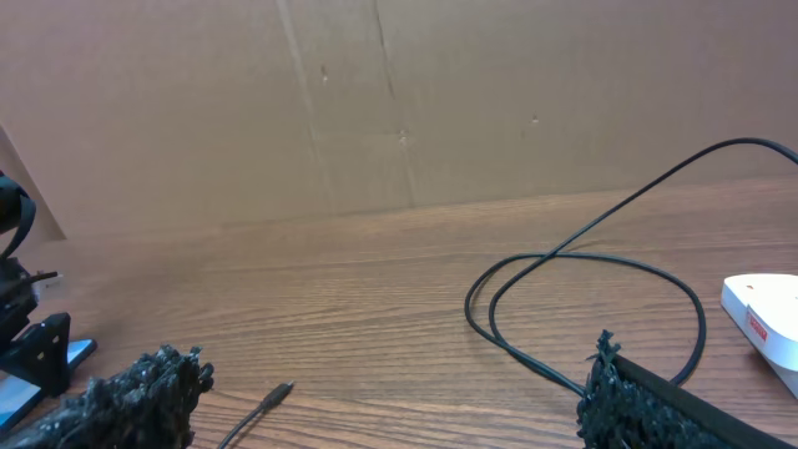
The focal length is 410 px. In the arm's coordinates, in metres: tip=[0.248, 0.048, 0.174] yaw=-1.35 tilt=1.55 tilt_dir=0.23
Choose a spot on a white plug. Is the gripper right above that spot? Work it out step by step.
White plug: pixel (761, 294)
Spot straight below the gripper: below the picture
Error right in the picture: about 0.249 m
Error up in the picture: about 0.183 m
Picture right, in the arm's axes = (cos(yaw), sin(yaw)) = (cos(-1.35), sin(-1.35)) = (0.219, -0.976)
Picture up, in the arm's axes = (-sin(yaw), cos(yaw)) = (0.976, 0.219)
Move = error right * picture right + error up * picture up = 0.249 * (0.219, -0.976) + 0.183 * (0.976, 0.219) = (0.233, -0.203) m
New position = tip + move = (0.248, 0.048) + (0.233, -0.203) = (0.481, -0.155) m
Distance to move = sqrt(0.233^2 + (-0.203)^2) = 0.309 m
Lined up (within 0.02 m)? 0.309 >= 0.02, so no
